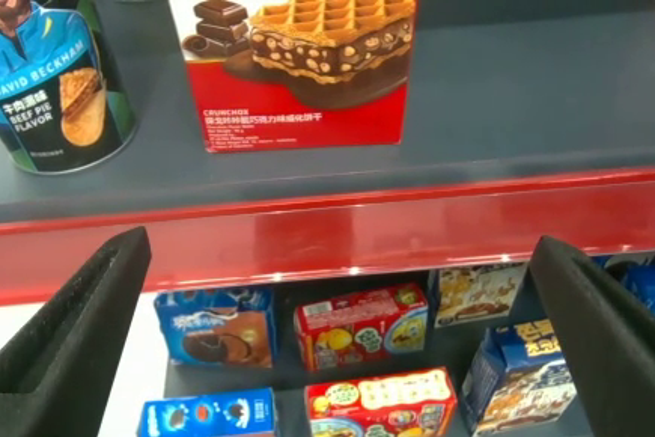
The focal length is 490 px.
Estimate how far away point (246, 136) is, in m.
0.235
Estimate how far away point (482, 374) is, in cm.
47.1
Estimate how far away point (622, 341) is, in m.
0.090
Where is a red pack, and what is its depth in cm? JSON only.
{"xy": [363, 326], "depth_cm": 56.3}
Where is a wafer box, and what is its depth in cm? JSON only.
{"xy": [295, 61], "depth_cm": 20.6}
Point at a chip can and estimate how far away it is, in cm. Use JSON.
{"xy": [24, 50], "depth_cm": 20.1}
